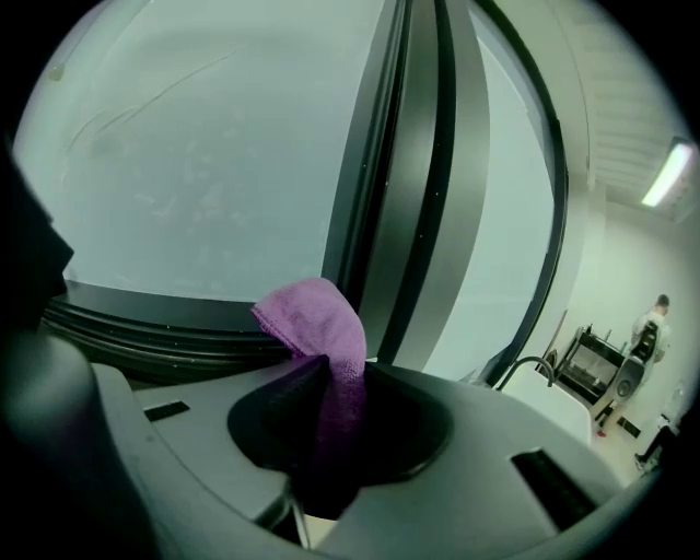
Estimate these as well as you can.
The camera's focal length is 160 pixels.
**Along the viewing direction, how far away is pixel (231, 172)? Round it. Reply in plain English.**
The range from the camera to pixel (231, 172) is 11 centimeters.

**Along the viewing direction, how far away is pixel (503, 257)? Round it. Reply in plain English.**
The range from the camera to pixel (503, 257) is 29 centimeters.

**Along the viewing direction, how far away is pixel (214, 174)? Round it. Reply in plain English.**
The range from the camera to pixel (214, 174) is 11 centimeters.

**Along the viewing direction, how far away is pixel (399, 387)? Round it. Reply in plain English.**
The range from the camera to pixel (399, 387) is 7 centimeters.

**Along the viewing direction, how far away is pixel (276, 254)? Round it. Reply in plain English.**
The range from the camera to pixel (276, 254) is 15 centimeters.

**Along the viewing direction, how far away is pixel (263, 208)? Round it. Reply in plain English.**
The range from the camera to pixel (263, 208) is 14 centimeters.

